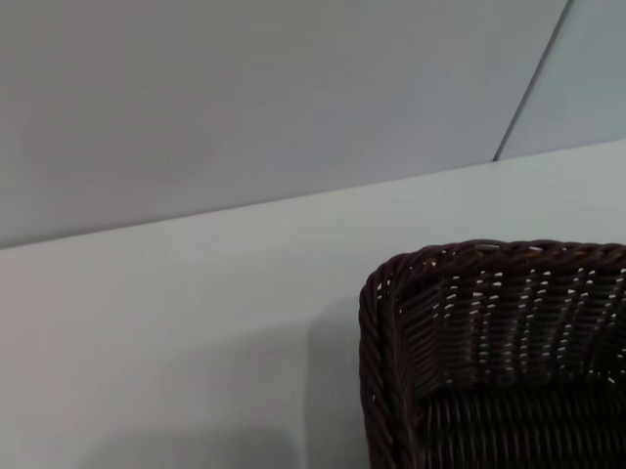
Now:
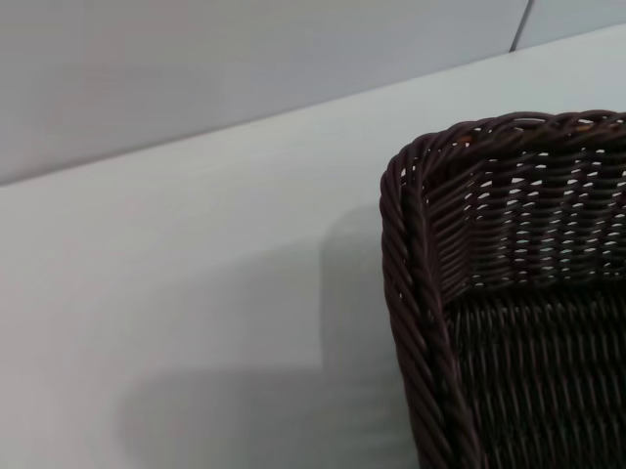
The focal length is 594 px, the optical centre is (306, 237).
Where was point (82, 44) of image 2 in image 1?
[109, 135]
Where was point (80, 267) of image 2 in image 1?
[82, 334]
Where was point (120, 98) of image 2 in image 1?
[137, 181]
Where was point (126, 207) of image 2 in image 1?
[130, 279]
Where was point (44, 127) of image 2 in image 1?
[64, 202]
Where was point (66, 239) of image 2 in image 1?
[71, 306]
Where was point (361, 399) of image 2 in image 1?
out of view
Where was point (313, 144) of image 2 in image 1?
[308, 232]
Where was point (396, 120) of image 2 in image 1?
[386, 216]
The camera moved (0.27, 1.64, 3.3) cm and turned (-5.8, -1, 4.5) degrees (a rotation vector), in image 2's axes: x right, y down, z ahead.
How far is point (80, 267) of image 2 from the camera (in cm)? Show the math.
Match in image 1: (82, 334)
Lens distortion: small
Without the rotation = (82, 334) rotated by (5.8, 1, -4.5) degrees = (102, 289)
Parallax in x = 102 - 80 = 22 px
Pixels from centre = 102 - 306 = -204 px
Depth = (focal length × move right - pixels from centre × move ahead) / parallax = (594 × 0.27 - (-204) × 3.3) / 22 = (160.38 - (-673.2)) / 22 = 833.58 / 22 = 37.9 cm
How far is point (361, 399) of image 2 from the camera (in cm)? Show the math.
Match in image 1: out of view, so can't triangulate
Depth ≈ 33.8 cm
